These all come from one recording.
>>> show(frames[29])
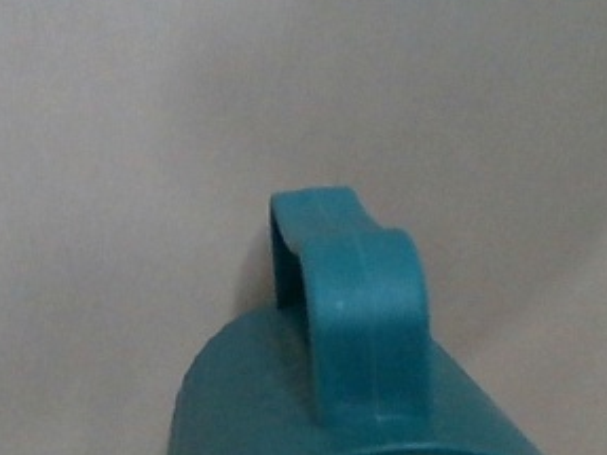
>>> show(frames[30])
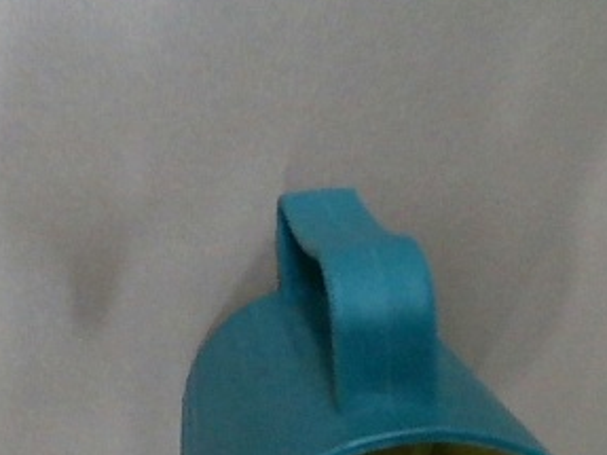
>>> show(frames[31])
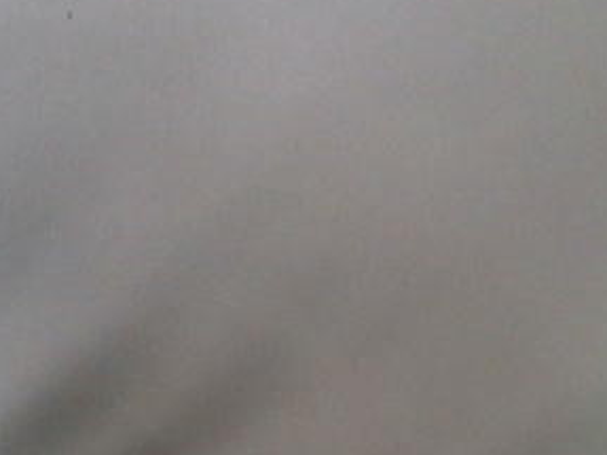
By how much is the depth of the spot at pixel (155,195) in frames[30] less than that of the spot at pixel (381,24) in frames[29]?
31 mm
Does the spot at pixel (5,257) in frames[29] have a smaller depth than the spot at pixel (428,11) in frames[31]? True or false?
true
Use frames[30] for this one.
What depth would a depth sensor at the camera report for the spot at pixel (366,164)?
208 mm
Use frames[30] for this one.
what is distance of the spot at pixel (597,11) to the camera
208 mm
